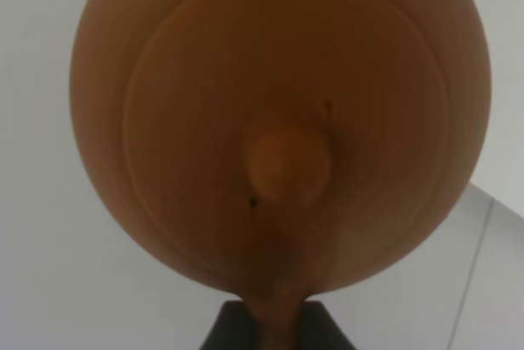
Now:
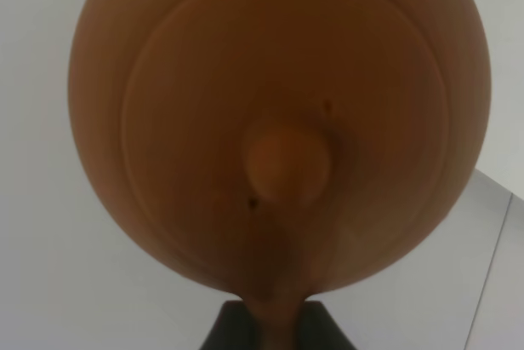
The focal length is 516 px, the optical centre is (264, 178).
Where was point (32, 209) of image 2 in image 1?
[9, 213]
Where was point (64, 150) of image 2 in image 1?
[42, 152]
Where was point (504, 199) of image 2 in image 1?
[485, 204]
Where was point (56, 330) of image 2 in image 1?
[33, 336]
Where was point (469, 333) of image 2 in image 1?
[451, 337]
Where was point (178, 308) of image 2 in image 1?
[158, 314]
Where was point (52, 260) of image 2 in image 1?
[29, 264]
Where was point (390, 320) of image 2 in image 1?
[372, 324]
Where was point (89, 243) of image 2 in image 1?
[68, 247]
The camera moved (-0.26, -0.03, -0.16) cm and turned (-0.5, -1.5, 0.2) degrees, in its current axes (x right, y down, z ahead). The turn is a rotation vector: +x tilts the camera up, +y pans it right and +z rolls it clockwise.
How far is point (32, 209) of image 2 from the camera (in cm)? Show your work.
In image 1: (9, 213)
Lens distortion: small
Corrected for the turn = (9, 213) rotated by (0.5, 1.5, -0.2) degrees = (26, 209)
Shift in x = 26 − 32 = -6 px, too small to triangulate
Depth ≈ 28.2 cm
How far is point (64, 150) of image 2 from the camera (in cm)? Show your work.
In image 1: (42, 152)
Lens distortion: small
Corrected for the turn = (42, 152) rotated by (0.5, 1.5, -0.2) degrees = (58, 149)
Shift in x = 58 − 64 = -6 px, too small to triangulate
Depth ≈ 28.7 cm
